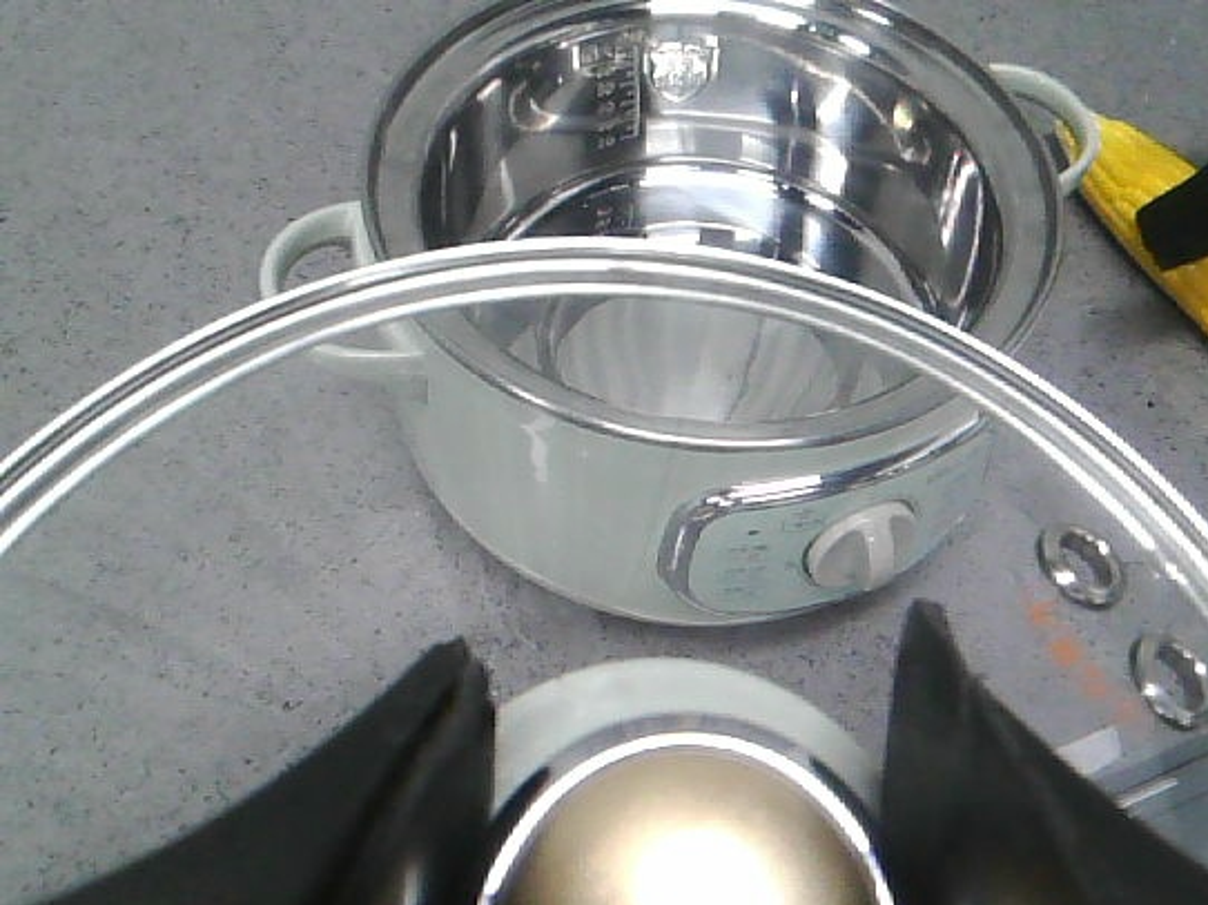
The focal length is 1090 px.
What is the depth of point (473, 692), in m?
0.112
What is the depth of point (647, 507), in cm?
33.8
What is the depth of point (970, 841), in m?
0.097
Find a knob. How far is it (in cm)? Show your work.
Location: (859, 551)
Edge pixels: (811, 576), (915, 525)
Span in pixels = sqrt((915 - 811)**2 + (576 - 525)**2) = 116 px
Physical span ~ 3.8 cm
Distance = focal length * physical span / span in pixels = 1090 * 3.8 / 116 = 35.7 cm
